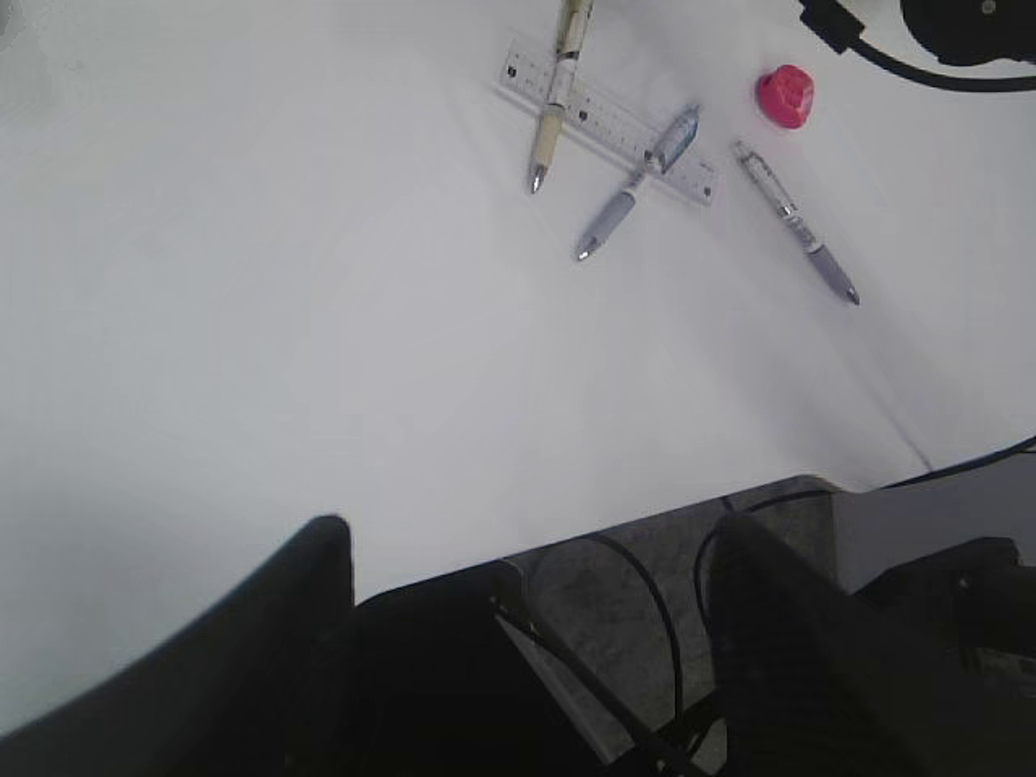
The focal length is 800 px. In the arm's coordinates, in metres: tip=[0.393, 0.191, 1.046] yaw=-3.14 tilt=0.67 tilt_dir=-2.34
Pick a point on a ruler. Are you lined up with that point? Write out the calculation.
Ruler: at (594, 117)
Spot straight below the gripper: (227, 479)
Error right in the image ~ 0.208 m
Error up in the image ~ 0.219 m
Image right, in the arm's axes = (cos(yaw), sin(yaw)) = (cos(-3.14), sin(-3.14)) = (-1.000, -0.002)
Image up, in the arm's axes = (-sin(yaw), cos(yaw)) = (0.002, -1.000)
Move = error right * image right + error up * image up = 0.208 * (-1.000, -0.002) + 0.219 * (0.002, -1.000) = (-0.208, -0.219) m
Goal = tip + move = (0.393, 0.191) + (-0.208, -0.219) = (0.185, -0.028) m
Length of the move = sqrt((-0.208)**2 + (-0.219)**2) = 0.302 m
Lined up (within 0.02 m)? 0.302 >= 0.02, so no
